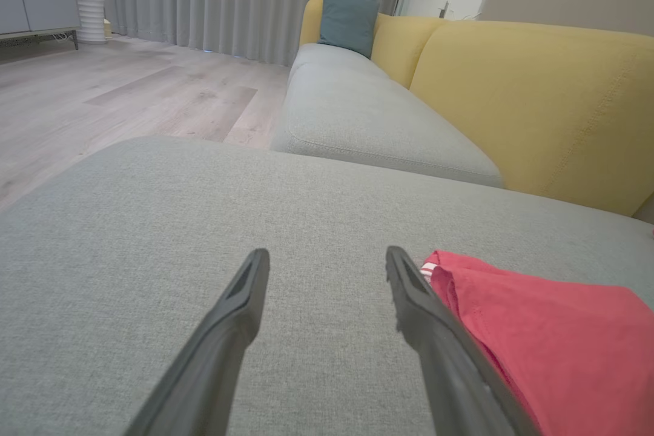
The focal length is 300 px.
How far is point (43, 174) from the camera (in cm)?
90.6
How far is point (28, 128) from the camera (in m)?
1.12
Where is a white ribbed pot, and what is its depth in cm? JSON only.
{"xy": [95, 28], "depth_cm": 245.8}
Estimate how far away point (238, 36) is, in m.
3.19
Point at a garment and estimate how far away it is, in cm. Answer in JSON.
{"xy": [604, 377], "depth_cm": 18.0}
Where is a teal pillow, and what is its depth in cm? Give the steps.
Position in the image: (348, 19)
Edges: (322, 20), (373, 29)
Apparent size = √((373 - 322)² + (29 - 20)²) = 52 px
True size ≈ 42.9 cm
Distance from the camera = focal length × true size / apparent size = 300 × 42.9 / 52 = 247.5 cm
